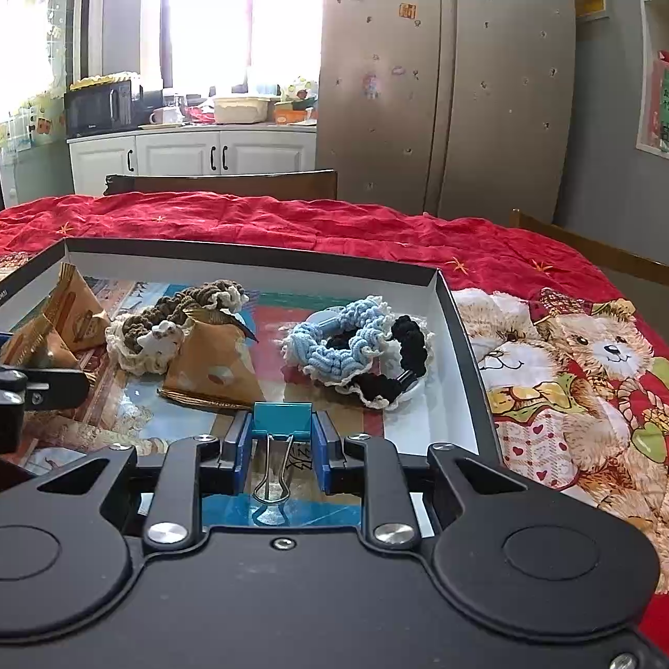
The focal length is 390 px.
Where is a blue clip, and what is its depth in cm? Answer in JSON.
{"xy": [277, 420], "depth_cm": 14.0}
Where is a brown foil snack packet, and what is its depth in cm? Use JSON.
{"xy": [72, 308], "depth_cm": 21.1}
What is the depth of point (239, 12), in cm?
160.5
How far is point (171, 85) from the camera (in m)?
1.875
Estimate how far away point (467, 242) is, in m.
0.416
